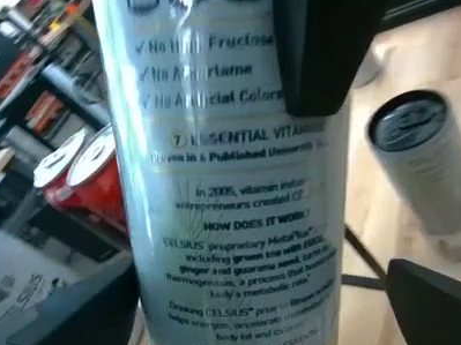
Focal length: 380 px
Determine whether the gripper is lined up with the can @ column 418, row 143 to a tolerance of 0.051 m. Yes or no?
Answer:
No.
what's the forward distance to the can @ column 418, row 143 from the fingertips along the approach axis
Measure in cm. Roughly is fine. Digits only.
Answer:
14
